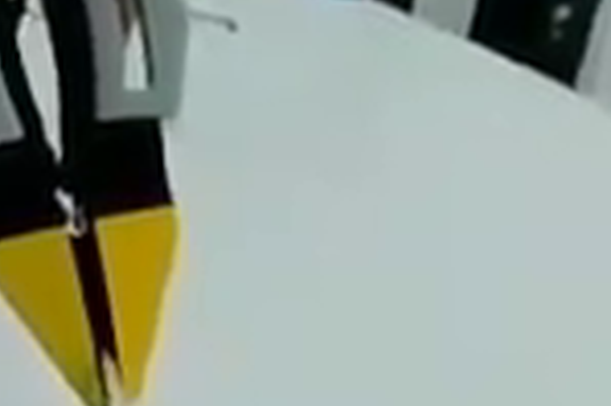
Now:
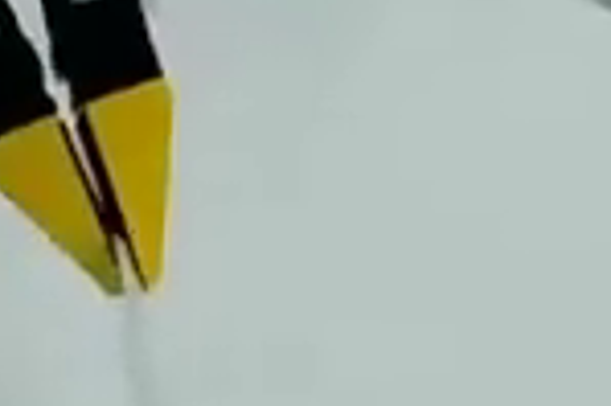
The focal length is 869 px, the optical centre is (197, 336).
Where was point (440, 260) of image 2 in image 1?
[455, 378]
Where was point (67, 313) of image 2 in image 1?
out of view
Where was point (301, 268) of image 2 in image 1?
[314, 378]
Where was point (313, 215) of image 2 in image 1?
[330, 323]
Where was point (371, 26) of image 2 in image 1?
[398, 130]
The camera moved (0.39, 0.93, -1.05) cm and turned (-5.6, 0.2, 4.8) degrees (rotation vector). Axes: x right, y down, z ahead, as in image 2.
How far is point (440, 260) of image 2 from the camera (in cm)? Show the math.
Match in image 1: (455, 378)
Lens distortion: too large to triangulate
Estimated depth ≈ 49.2 cm
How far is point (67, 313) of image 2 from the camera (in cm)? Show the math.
Match in image 1: out of view, so can't triangulate
Estimated depth ≈ 41.2 cm
